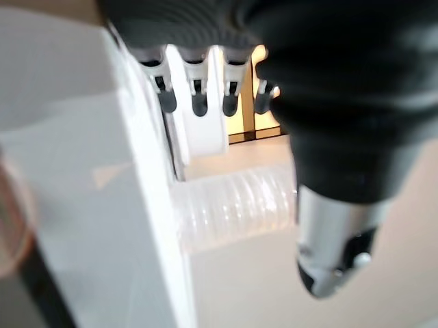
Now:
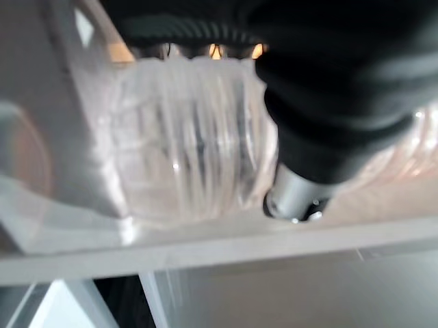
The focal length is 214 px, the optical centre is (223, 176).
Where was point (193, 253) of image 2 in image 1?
out of view
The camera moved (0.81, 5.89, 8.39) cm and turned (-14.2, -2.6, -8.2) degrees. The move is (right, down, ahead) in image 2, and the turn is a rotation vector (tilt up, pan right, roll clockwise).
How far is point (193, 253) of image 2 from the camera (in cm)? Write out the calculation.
In image 1: out of view, so can't triangulate
Depth: about 12.0 cm
